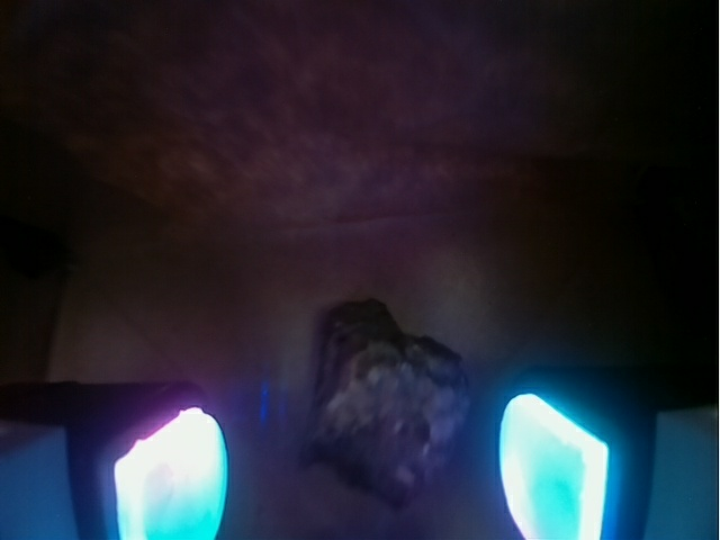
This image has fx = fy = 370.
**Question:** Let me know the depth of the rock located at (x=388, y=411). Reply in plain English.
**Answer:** That's 66 millimeters.

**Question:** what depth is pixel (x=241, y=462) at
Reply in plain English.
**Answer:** It's roughly 88 millimeters from the lens.

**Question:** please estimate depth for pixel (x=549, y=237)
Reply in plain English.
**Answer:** Roughly 101 millimeters from the viewpoint.

